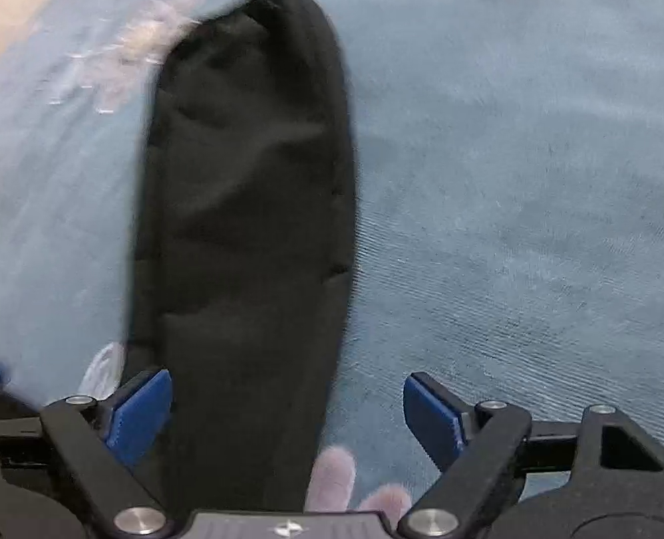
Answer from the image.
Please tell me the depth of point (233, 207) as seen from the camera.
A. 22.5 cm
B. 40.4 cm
A
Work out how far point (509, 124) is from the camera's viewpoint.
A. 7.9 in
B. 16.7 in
A
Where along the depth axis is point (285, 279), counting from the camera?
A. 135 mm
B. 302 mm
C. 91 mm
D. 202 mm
D
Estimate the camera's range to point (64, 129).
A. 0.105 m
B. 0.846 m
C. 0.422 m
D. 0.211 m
C
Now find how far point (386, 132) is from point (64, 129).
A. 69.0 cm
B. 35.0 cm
B
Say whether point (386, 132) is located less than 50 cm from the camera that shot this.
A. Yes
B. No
A
